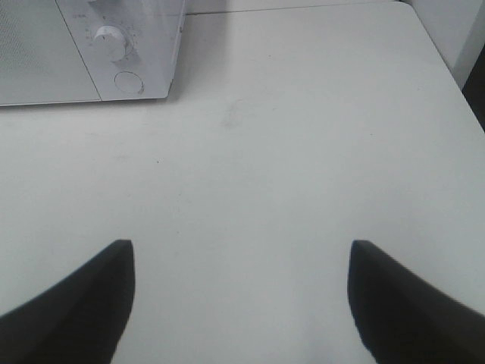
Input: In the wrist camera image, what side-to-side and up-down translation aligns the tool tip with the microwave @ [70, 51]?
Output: I'd say 201 mm left and 38 mm up.
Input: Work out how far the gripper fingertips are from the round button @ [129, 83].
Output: Around 431 mm to the round button @ [129, 83].
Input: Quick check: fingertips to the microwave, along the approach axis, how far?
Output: About 385 mm.
